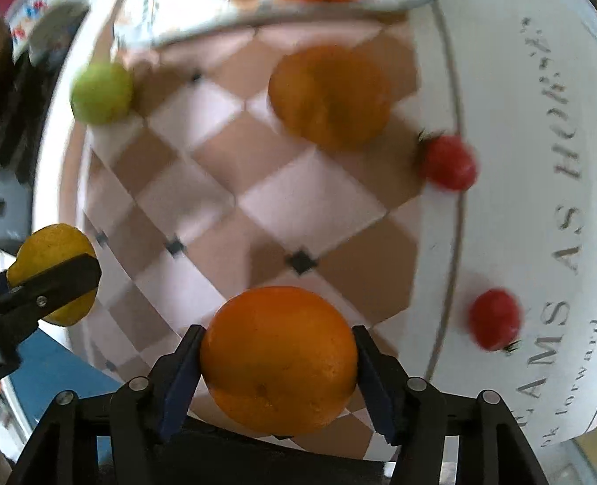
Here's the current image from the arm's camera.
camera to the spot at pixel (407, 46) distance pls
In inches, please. 4.8
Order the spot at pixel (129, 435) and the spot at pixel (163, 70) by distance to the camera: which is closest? spot at pixel (129, 435)
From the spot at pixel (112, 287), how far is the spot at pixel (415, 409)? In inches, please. 8.6
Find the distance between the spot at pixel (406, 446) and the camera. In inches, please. 1.9
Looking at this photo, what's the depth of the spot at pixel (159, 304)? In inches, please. 6.6
